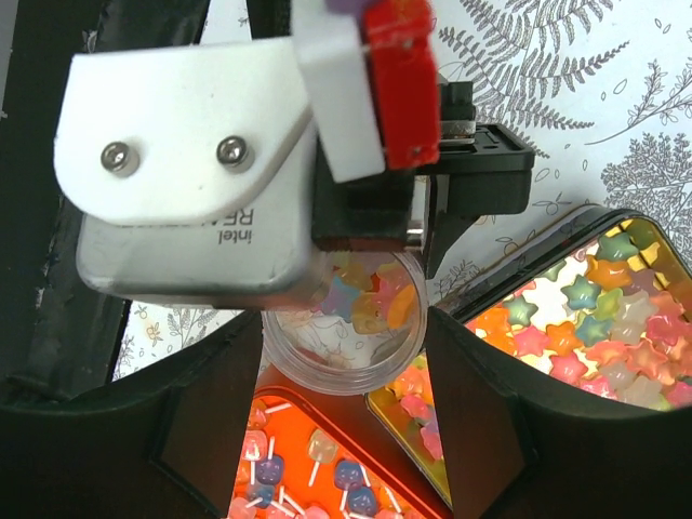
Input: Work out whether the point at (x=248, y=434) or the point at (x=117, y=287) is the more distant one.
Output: the point at (x=248, y=434)
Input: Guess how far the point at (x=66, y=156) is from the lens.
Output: 0.071 meters
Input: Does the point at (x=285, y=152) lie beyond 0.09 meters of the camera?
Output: no
